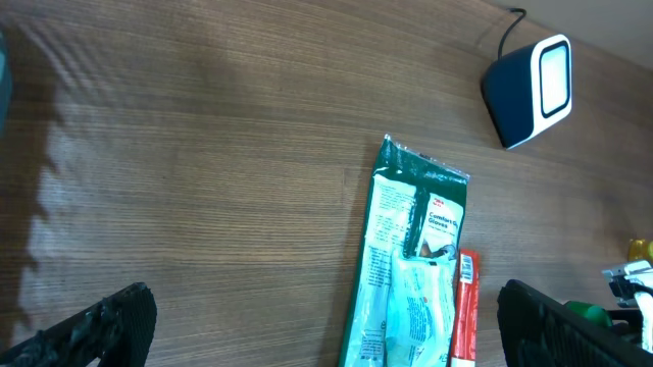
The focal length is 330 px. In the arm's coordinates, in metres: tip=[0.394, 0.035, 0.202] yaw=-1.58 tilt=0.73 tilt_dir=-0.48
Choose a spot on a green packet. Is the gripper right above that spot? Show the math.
Green packet: at (418, 188)
Where the gripper would land: (232, 262)
Offset right in the image ≈ 0.197 m
Offset up in the image ≈ 0.081 m
Image right, in the arm's axes = (cos(yaw), sin(yaw)) = (cos(-1.58), sin(-1.58)) = (-0.009, -1.000)
Image up, in the arm's axes = (-sin(yaw), cos(yaw)) = (1.000, -0.009)
Move = offset right · image right + offset up · image up = 0.197 · (-0.009, -1.000) + 0.081 · (1.000, -0.009) = (0.079, -0.198) m
Target = tip + move = (0.394, 0.035) + (0.079, -0.198) = (0.473, -0.163) m
Distance to move = √(0.079² + (-0.198)²) = 0.213 m
Lined up (within 0.02 m)? 0.213 ≥ 0.02, so no
